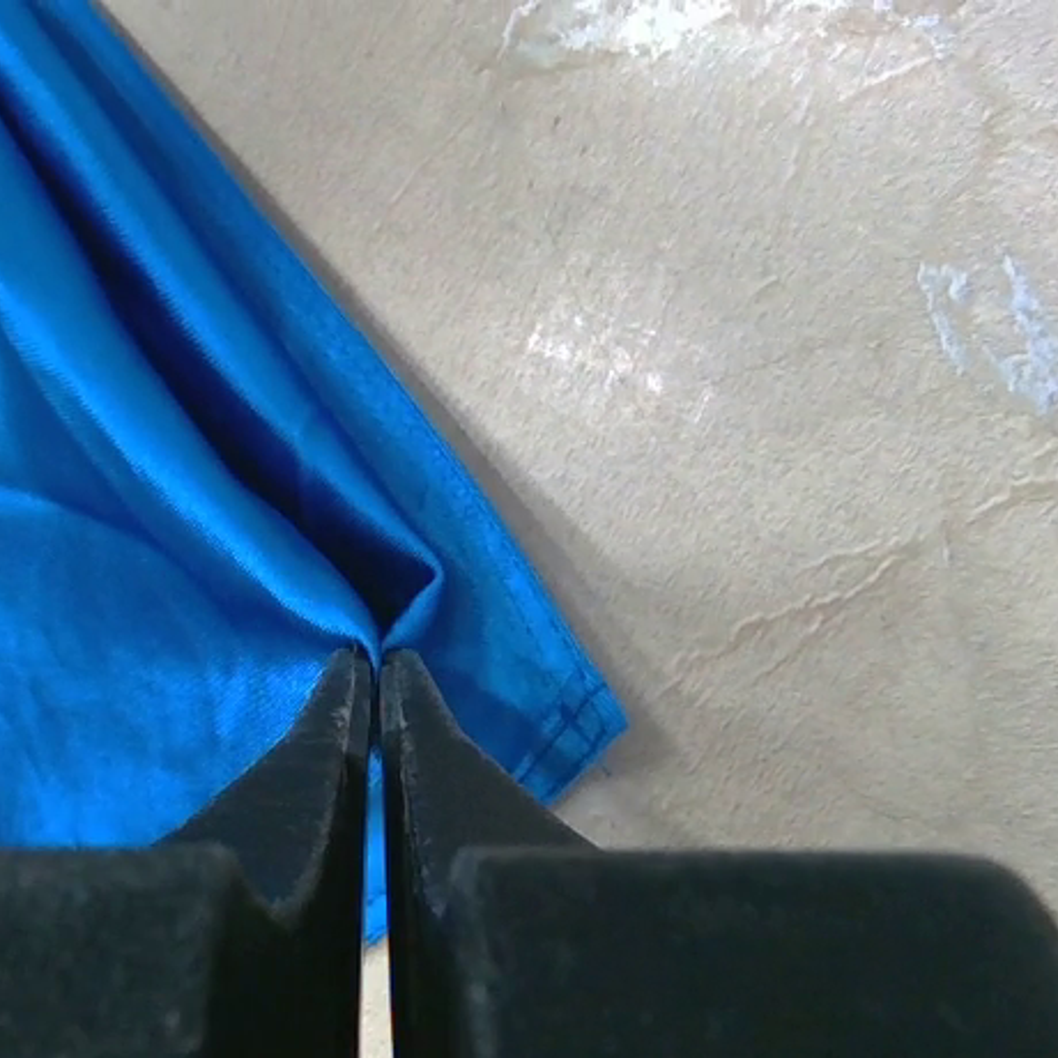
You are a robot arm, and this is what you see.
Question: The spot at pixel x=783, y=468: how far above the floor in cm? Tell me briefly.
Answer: Measured up from the floor, the spot at pixel x=783, y=468 is at 0.0 cm.

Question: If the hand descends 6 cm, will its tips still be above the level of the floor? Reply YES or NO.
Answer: NO

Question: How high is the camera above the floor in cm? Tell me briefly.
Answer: The camera is 15.1 cm above the floor.

